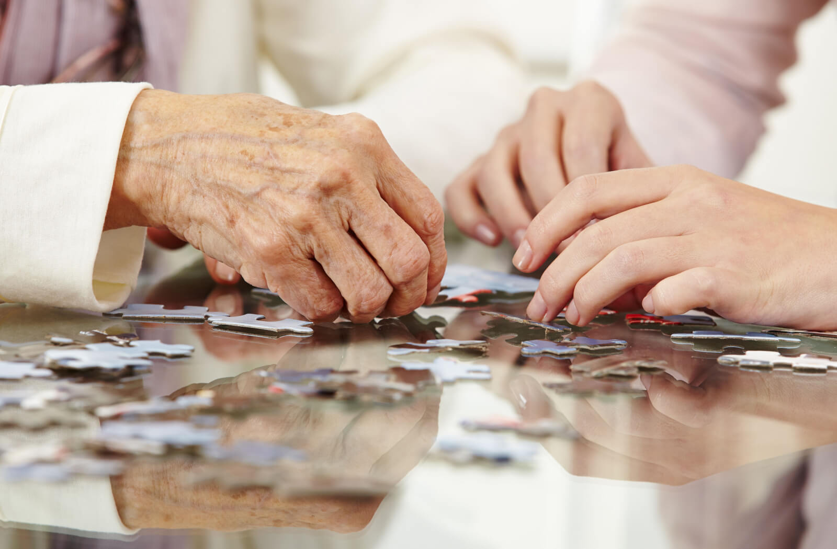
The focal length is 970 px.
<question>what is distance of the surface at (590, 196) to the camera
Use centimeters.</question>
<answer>31.5</answer>
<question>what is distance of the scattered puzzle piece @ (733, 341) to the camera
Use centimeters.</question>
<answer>30.1</answer>
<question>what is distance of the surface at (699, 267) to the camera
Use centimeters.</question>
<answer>30.0</answer>
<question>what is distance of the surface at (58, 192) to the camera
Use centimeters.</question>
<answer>29.5</answer>
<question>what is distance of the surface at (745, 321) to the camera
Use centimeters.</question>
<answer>31.1</answer>
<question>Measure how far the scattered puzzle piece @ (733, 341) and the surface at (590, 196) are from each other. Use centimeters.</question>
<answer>6.3</answer>
